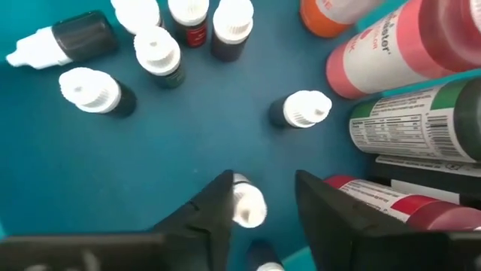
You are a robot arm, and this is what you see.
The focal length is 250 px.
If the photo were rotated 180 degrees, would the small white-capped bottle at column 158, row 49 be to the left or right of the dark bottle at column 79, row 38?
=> left
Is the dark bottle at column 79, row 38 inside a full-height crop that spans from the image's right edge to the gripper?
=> no
